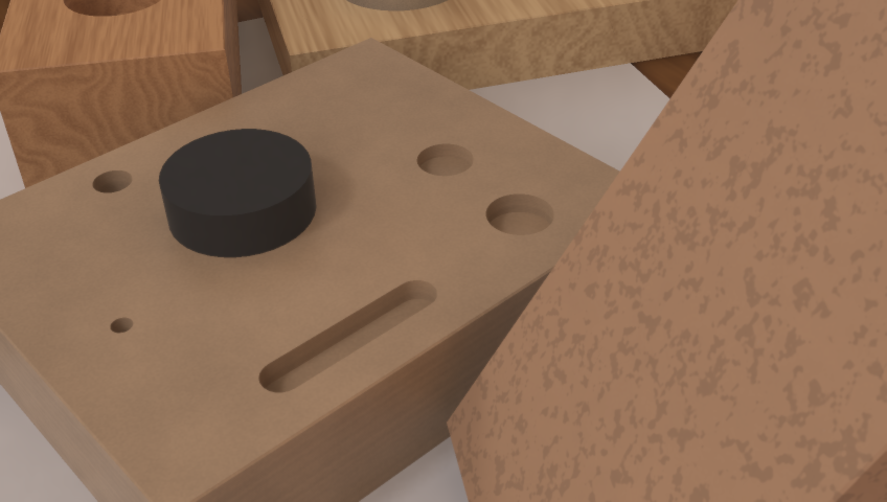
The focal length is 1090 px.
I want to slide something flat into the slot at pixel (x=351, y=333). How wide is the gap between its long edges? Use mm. About 11 mm
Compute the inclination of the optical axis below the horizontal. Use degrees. About 39°
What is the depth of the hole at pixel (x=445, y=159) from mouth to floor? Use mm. About 5 mm
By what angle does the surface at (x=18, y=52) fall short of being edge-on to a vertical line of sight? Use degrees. About 90°
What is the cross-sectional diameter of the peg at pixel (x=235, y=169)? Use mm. About 41 mm
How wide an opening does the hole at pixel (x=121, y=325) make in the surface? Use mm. About 6 mm
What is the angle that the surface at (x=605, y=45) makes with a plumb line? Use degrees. About 0°
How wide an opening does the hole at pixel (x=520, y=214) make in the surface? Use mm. About 19 mm
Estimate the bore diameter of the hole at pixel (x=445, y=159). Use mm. About 17 mm
